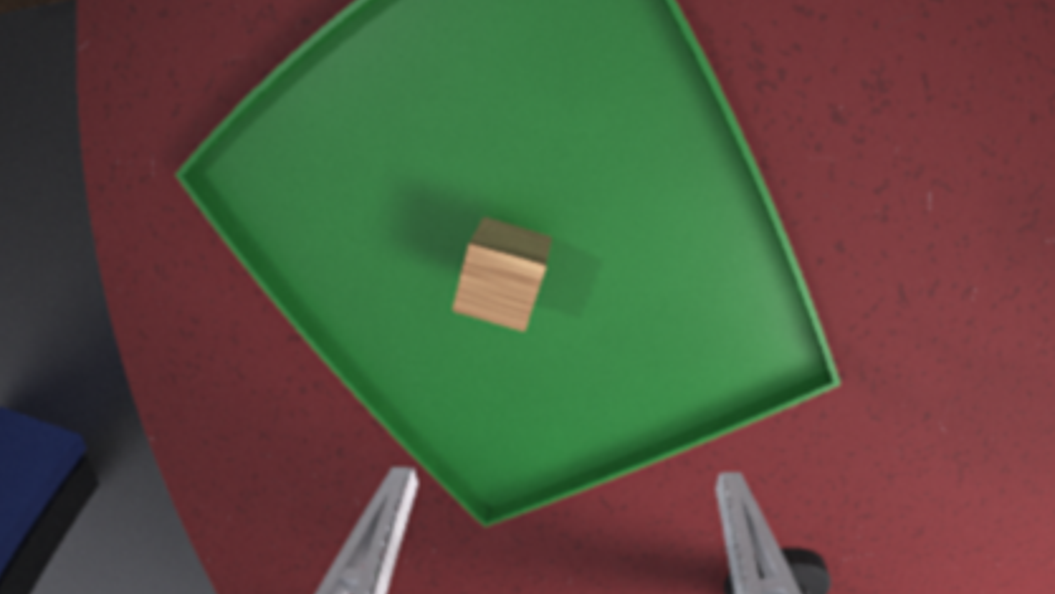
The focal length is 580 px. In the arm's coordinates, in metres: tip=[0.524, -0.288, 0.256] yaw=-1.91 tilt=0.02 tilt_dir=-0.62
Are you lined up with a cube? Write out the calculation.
Cube: pixel (502, 274)
Where the gripper would land: (584, 200)
Offset right in the image ≈ -0.035 m
Offset up in the image ≈ -0.023 m
Image right, in the arm's axes = (cos(yaw), sin(yaw)) = (cos(-1.91), sin(-1.91)) = (-0.333, -0.943)
Image up, in the arm's axes = (-sin(yaw), cos(yaw)) = (0.943, -0.333)
Move = offset right × image right + offset up × image up = -0.035 × (-0.333, -0.943) + (-0.023) × (0.943, -0.333) = (-0.010, 0.041) m
Goal = tip + move = (0.524, -0.288) + (-0.010, 0.041) = (0.514, -0.247) m
Length of the move = √((-0.010)² + 0.041²) = 0.042 m
Lined up (within 0.02 m)? 0.042 ≥ 0.02, so no
